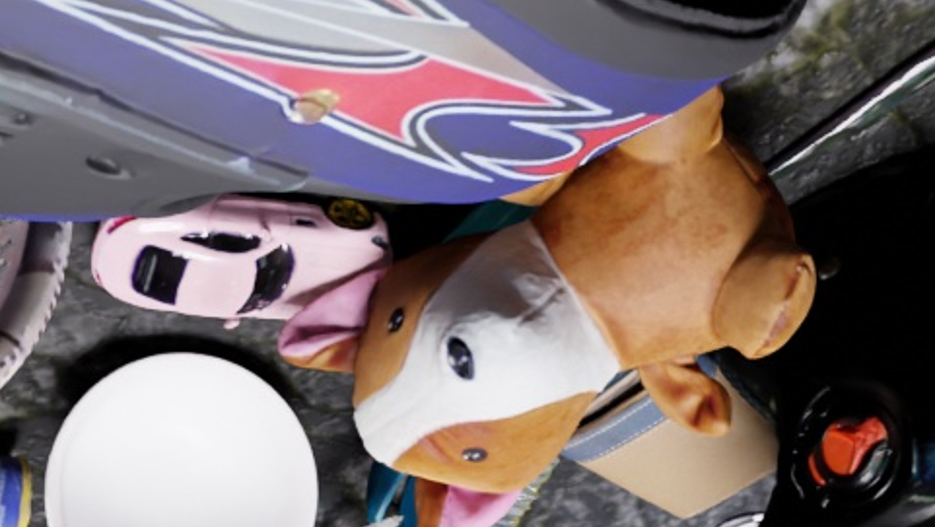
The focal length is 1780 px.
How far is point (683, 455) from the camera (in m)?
0.84
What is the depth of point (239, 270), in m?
0.69
